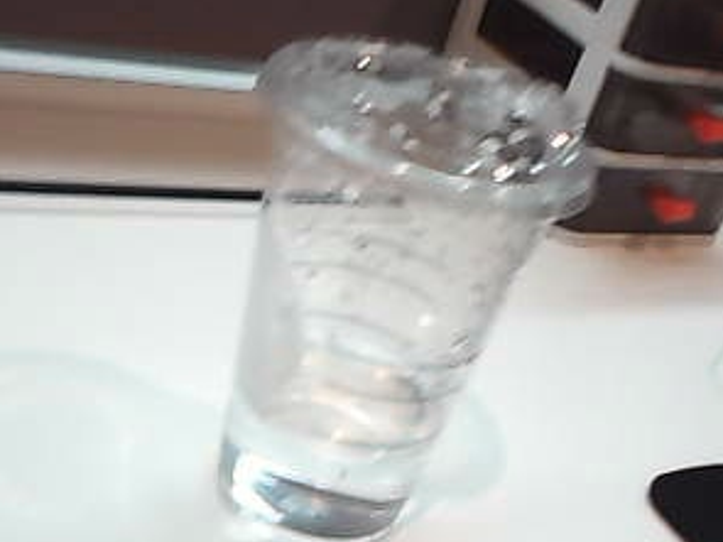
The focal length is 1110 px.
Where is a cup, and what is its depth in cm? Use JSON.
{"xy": [422, 175], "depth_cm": 27.3}
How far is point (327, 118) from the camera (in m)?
0.283
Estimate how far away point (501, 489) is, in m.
0.417
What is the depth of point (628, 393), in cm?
50.3
